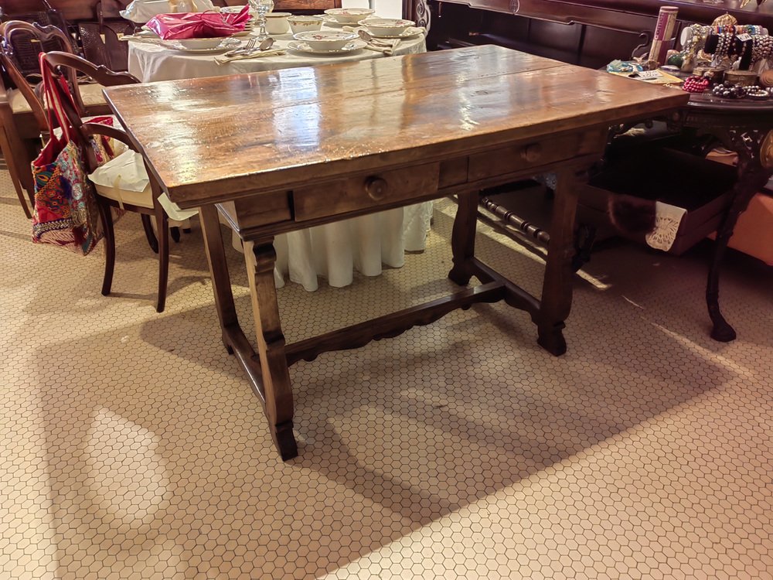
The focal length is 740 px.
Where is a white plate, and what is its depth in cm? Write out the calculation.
Pixel: (204, 50)
Endpoints: (161, 46), (240, 46)
Span in the image = 240 - 161 = 79 px
Physical span: about 29.0 cm
Distance = focal length * physical span / span in the image = 740 * 29.0 / 79 = 271.6 cm
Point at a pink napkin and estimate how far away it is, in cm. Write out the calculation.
Pixel: (198, 24)
Endpoints: (148, 27), (249, 18)
Span in the image = sqrt((249 - 148)^2 + (27 - 18)^2) = 101 px
Physical span: about 39.0 cm
Distance = focal length * physical span / span in the image = 740 * 39.0 / 101 = 285.7 cm
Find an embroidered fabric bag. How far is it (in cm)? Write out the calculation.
Pixel: (64, 179)
Endpoints: (41, 53), (72, 250)
Span in the image = sqrt((72 - 41)^2 + (250 - 53)^2) = 199 px
Physical span: about 73.6 cm
Distance = focal length * physical span / span in the image = 740 * 73.6 / 199 = 273.7 cm
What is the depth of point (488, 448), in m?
2.289
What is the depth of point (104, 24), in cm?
411.4
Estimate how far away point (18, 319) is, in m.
2.815
